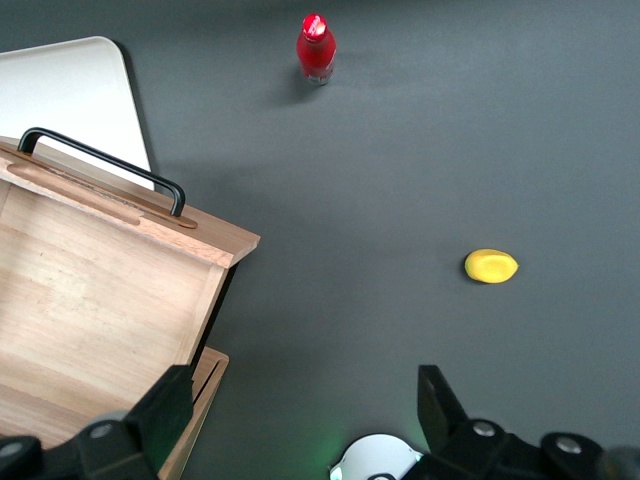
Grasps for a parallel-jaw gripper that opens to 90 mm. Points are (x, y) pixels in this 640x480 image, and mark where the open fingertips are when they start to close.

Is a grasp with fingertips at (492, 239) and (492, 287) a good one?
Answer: Yes

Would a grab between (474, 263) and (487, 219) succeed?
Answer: No

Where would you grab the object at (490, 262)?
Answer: [[482, 283], [492, 244]]

